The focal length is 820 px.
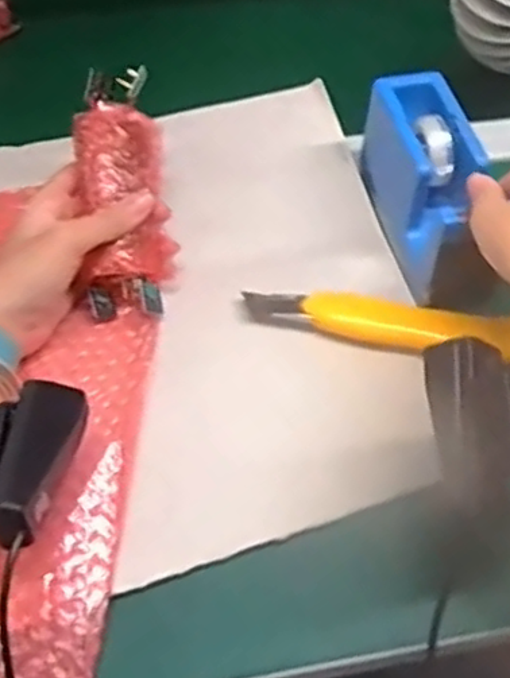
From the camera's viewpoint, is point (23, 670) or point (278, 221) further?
point (278, 221)

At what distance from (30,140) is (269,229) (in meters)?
0.190

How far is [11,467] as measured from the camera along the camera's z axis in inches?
14.28

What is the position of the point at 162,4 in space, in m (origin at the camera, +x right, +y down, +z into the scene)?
(-0.083, -0.298, 0.716)

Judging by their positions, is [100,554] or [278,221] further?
[278,221]

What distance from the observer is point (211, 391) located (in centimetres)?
45.4

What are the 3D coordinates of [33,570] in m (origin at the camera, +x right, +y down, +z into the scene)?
(-0.099, 0.103, 0.391)

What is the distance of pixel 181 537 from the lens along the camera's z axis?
1.337 feet

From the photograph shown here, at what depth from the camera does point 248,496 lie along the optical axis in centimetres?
42.0

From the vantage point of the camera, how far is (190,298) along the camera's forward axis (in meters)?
0.497

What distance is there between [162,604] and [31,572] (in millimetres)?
61

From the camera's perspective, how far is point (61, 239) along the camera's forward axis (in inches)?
17.14

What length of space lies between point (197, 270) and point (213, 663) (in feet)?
0.750

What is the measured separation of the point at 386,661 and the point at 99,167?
0.963ft

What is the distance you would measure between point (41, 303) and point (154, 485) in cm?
11.2

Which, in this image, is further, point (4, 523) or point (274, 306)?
point (274, 306)

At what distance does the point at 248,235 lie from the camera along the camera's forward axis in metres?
0.527

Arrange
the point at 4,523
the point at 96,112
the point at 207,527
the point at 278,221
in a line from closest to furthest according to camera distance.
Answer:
the point at 4,523 → the point at 207,527 → the point at 96,112 → the point at 278,221

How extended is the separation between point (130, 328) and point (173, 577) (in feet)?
0.478

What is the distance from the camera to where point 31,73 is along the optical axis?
2.164 ft

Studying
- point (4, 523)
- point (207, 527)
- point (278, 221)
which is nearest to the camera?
point (4, 523)

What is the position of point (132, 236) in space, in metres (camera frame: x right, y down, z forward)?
(-0.069, -0.059, 0.470)

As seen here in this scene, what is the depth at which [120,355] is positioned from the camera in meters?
0.469
